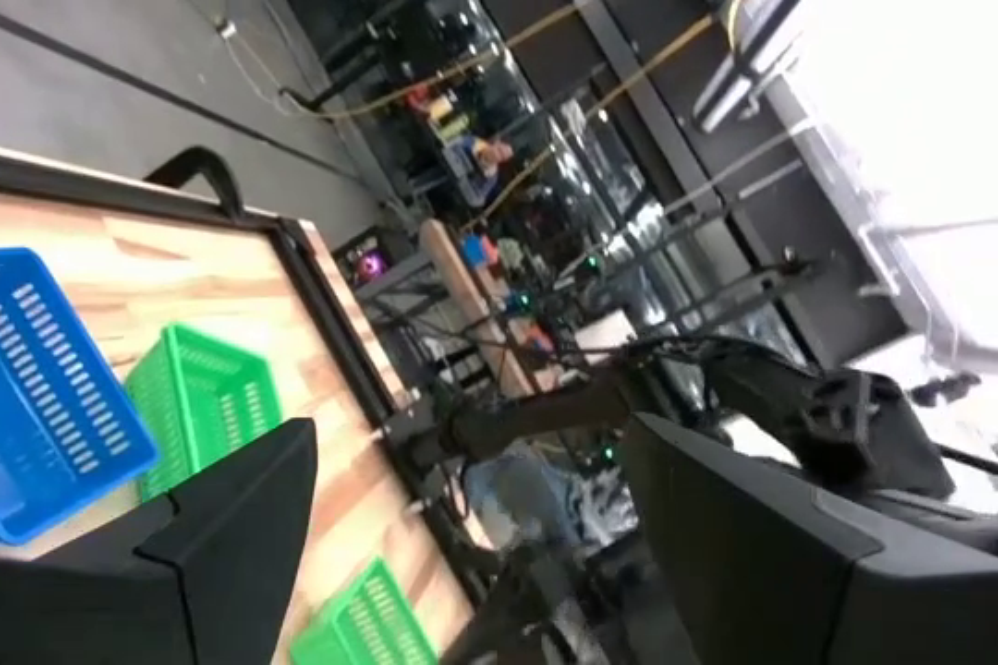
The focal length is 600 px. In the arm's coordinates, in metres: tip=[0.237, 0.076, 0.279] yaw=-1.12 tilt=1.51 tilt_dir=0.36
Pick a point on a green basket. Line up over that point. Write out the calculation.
Green basket: pixel (200, 390)
Going straight down, the gripper lands: below the image
Offset right in the image ≈ 0.060 m
Offset up in the image ≈ 0.345 m
Image right, in the arm's axes = (cos(yaw), sin(yaw)) = (cos(-1.12), sin(-1.12)) = (0.436, -0.900)
Image up, in the arm's axes = (-sin(yaw), cos(yaw)) = (0.900, 0.436)
Move = offset right * image right + offset up * image up = 0.060 * (0.436, -0.900) + 0.345 * (0.900, 0.436) = (0.337, 0.096) m
New position = tip + move = (0.237, 0.076) + (0.337, 0.096) = (0.574, 0.172) m
Length of the move = sqrt(0.337^2 + 0.096^2) = 0.350 m
Lined up to begin with (within 0.02 m)? 0.350 >= 0.02, so no
